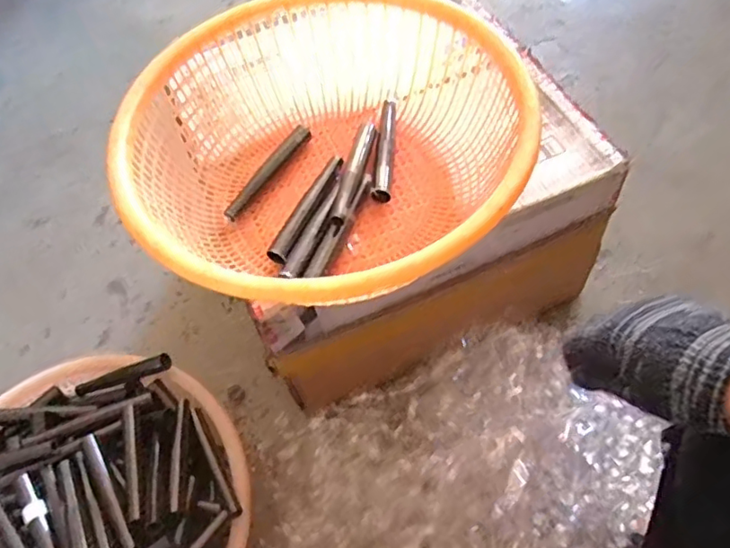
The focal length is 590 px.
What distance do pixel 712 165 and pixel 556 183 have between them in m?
0.460

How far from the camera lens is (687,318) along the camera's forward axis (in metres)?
0.363

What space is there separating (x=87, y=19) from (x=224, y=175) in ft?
2.999

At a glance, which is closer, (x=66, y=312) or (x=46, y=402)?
(x=46, y=402)

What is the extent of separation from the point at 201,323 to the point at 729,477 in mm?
720

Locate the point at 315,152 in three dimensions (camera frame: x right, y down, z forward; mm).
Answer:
(-59, -145, 695)

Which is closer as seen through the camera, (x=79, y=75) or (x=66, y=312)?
(x=66, y=312)

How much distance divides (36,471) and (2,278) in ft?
1.511

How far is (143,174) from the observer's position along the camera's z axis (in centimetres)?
58.2

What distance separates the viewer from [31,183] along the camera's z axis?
111.5 centimetres

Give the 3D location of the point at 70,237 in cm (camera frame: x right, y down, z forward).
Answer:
(-51.8, -6.4, 102.7)

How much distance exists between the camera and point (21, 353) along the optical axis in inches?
36.35

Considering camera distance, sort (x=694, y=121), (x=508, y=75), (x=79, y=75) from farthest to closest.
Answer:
(x=79, y=75) → (x=694, y=121) → (x=508, y=75)

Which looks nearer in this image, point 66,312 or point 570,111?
point 570,111

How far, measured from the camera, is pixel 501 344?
762 mm

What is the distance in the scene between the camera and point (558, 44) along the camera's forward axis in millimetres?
1178

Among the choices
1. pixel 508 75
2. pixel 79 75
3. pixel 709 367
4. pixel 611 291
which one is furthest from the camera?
pixel 79 75

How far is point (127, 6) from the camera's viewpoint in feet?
4.381

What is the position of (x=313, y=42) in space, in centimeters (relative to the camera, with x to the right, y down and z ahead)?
(-6.1, -27.6, 69.9)

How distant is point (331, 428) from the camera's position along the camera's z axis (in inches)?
30.97

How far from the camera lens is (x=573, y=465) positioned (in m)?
0.712

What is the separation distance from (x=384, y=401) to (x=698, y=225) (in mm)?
604

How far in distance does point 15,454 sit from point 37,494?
7.5cm
